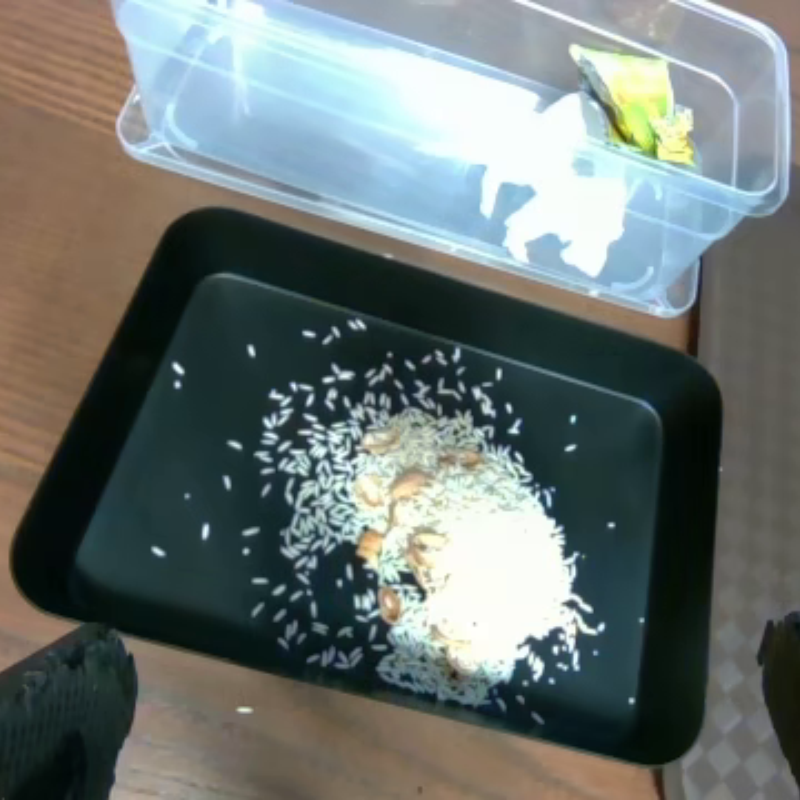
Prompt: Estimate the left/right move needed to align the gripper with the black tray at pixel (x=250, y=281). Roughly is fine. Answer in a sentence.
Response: The lateral shift required before the jaws line up with the black tray at pixel (x=250, y=281) is 4 inches to the left.

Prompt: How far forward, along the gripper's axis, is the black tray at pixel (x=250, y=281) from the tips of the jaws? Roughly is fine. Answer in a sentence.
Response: Moving straight along its axis, the tool tip reaches the level of the black tray at pixel (x=250, y=281) after 11 inches.

